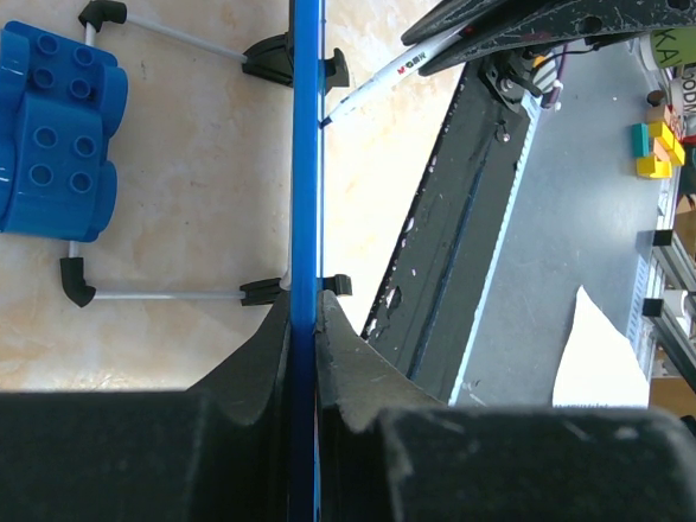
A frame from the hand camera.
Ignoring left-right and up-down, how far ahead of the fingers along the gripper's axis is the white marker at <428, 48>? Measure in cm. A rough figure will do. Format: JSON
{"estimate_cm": 14}
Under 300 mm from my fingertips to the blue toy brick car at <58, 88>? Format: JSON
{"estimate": true}
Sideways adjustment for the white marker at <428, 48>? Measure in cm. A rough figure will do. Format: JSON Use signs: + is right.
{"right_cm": 6}
